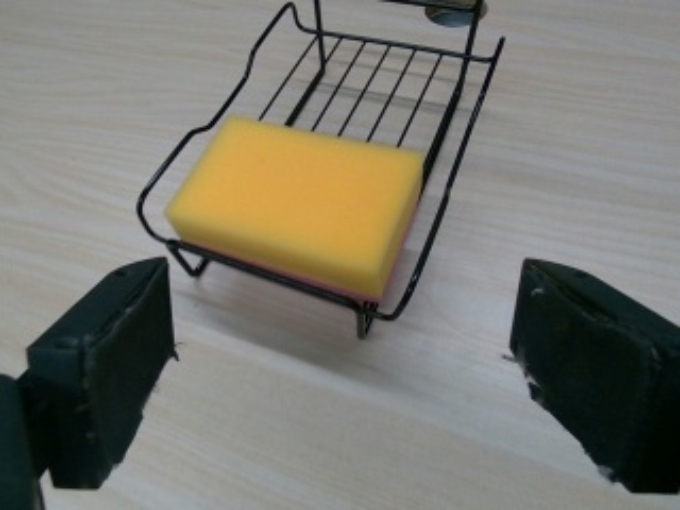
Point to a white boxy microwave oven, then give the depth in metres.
There isn't a white boxy microwave oven in this view.

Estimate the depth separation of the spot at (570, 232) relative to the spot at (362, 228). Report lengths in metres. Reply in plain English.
The spot at (570, 232) sits 0.065 m further back.

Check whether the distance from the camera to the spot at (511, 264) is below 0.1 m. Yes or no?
no

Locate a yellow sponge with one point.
(304, 202)

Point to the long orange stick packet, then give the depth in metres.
I'd need a view that shows the long orange stick packet, and this one doesn't.

